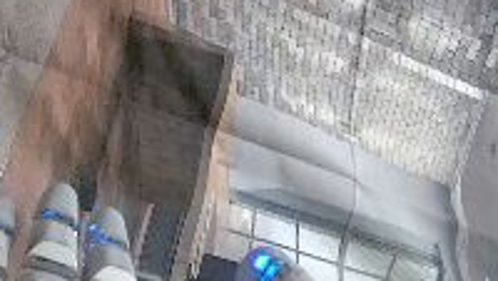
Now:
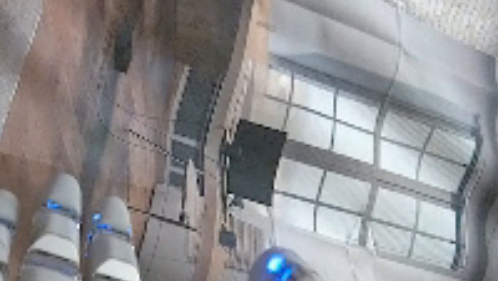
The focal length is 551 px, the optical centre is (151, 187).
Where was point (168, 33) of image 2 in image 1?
[132, 173]
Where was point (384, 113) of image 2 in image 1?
[347, 243]
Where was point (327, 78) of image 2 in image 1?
[288, 211]
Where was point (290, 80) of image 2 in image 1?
[251, 215]
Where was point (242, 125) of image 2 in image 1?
[207, 260]
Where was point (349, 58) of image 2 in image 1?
[308, 192]
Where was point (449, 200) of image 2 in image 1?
out of view
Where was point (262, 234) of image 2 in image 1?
out of view
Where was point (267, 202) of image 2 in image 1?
out of view
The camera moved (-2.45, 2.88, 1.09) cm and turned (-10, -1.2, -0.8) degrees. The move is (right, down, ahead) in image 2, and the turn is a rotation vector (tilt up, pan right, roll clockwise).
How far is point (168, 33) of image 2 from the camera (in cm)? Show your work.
In image 1: (132, 173)
Lens distortion: small, but non-square pixels can throw off triangulation
Depth by eye ≈ 54.0 cm
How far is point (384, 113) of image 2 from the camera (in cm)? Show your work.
In image 1: (347, 243)
Lens distortion: small, but non-square pixels can throw off triangulation
Depth by eye ≈ 61.4 cm
